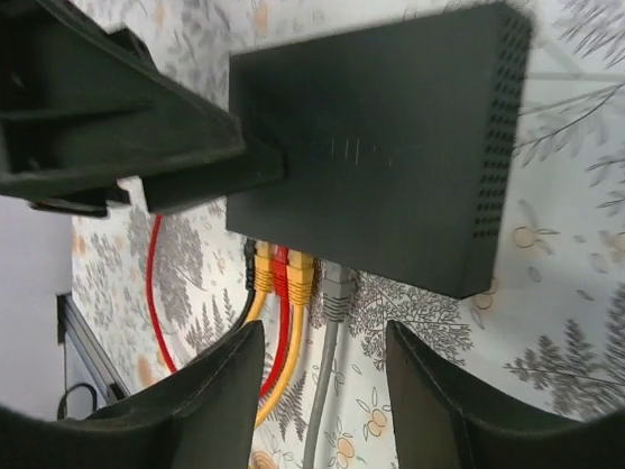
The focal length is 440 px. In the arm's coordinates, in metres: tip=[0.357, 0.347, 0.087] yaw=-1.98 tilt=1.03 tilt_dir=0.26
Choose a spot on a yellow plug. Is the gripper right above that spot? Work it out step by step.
Yellow plug: at (301, 268)
Going straight down, the gripper lands at: (437, 302)
Gap right in the picture ≈ -0.073 m
Gap up in the picture ≈ 0.010 m
Picture right, in the arm's axes = (cos(yaw), sin(yaw)) = (cos(-1.98), sin(-1.98)) = (-0.398, -0.917)
Picture up, in the arm's axes = (-sin(yaw), cos(yaw)) = (0.917, -0.398)
Move = gap right * picture right + gap up * picture up = -0.073 * (-0.398, -0.917) + 0.010 * (0.917, -0.398) = (0.038, 0.063) m
Goal = tip + move = (0.357, 0.347) + (0.038, 0.063) = (0.395, 0.410) m
Length of the move = sqrt(0.038^2 + 0.063^2) = 0.074 m
Lined up (within 0.02 m)? 0.074 >= 0.02, so no
